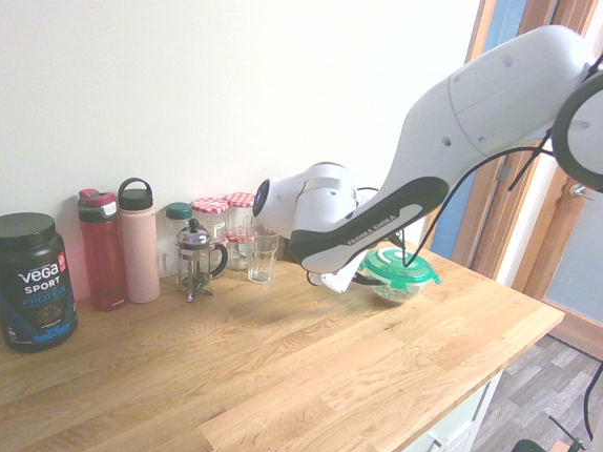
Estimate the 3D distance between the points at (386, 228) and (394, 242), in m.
0.316
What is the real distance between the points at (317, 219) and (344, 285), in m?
0.253
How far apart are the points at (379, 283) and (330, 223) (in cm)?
32.2
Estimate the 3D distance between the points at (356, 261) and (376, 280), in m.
0.080
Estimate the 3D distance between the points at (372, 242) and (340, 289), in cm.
26.6
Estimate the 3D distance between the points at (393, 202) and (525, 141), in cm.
14.8
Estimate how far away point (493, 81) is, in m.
0.411
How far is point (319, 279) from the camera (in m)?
0.801
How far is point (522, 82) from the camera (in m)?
0.394
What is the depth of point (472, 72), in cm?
43.2
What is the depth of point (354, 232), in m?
0.559
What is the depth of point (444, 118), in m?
0.456
